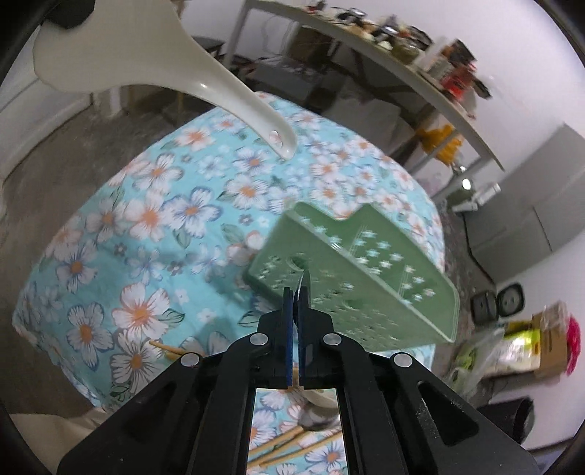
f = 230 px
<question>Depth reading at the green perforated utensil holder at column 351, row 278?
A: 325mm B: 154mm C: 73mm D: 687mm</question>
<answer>B</answer>
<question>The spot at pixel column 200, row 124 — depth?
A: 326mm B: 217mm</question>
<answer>A</answer>
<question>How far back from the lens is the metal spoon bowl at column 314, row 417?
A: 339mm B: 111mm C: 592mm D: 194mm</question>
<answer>D</answer>
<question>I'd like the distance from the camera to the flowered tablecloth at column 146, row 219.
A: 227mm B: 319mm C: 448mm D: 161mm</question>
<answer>A</answer>
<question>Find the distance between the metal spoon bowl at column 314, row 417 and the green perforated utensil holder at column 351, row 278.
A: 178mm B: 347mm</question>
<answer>A</answer>
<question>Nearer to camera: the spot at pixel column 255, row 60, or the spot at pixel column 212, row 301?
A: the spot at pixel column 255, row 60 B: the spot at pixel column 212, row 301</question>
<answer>B</answer>
